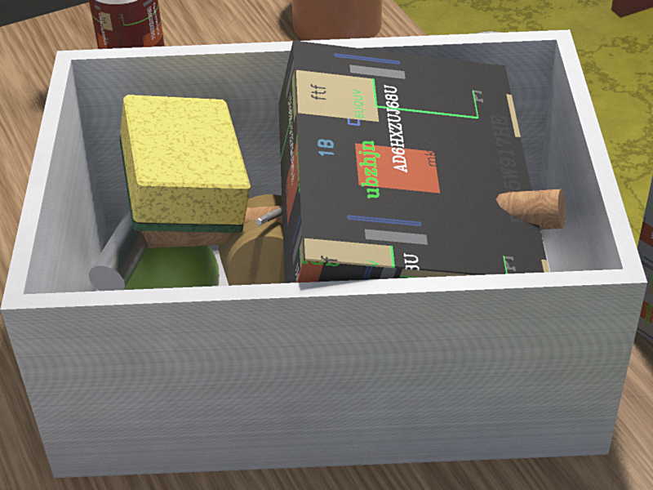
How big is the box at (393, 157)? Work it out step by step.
Actual size: about 16.2 cm
Opposite edges: (281, 162), (523, 152)
Size in pixels = sqrt((523 - 281)^2 + (162 - 152)^2) = 242 px
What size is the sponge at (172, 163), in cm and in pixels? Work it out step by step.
Actual size: about 8.6 cm
Opposite edges: (123, 162), (243, 165)
Size in pixels = sqrt((243 - 123)^2 + (165 - 162)^2) = 120 px
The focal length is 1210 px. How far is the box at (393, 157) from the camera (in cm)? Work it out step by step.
Distance = focal length * actual size / size in pixels = 1210 * 16.2 / 242 = 81.0 cm
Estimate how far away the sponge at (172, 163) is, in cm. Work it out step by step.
Distance = focal length * actual size / size in pixels = 1210 * 8.6 / 120 = 86.7 cm
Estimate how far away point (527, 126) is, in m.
0.944
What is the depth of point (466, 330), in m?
0.734
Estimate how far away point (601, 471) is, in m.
0.818
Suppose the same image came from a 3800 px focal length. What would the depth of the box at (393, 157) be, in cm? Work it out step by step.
Distance = focal length * actual size / size in pixels = 3800 * 16.2 / 242 = 254.4 cm
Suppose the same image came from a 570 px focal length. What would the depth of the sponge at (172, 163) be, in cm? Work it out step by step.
Distance = focal length * actual size / size in pixels = 570 * 8.6 / 120 = 40.9 cm
